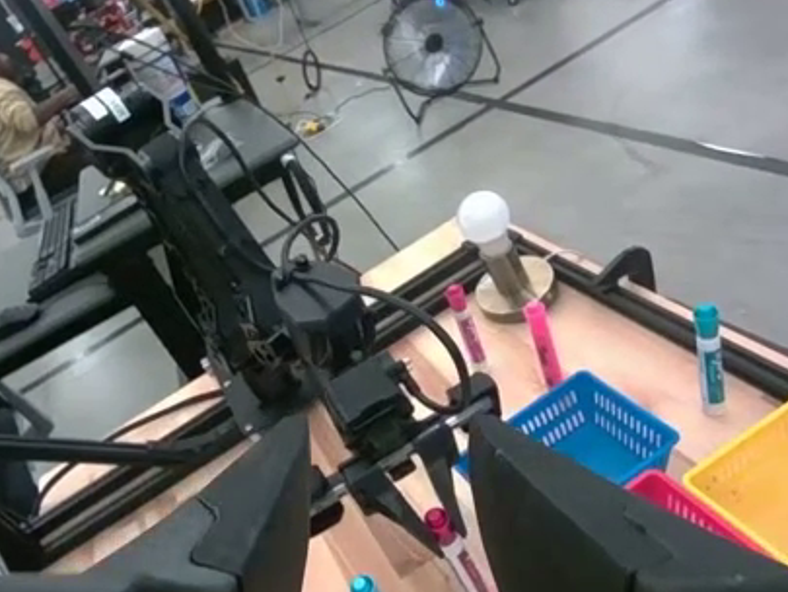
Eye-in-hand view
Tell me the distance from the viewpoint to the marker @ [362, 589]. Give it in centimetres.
Close to 43.6 cm.
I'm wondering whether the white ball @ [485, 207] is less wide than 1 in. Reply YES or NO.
NO.
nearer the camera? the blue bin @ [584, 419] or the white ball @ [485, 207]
Pretty sure it's the blue bin.
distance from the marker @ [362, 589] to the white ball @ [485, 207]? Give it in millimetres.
427 mm
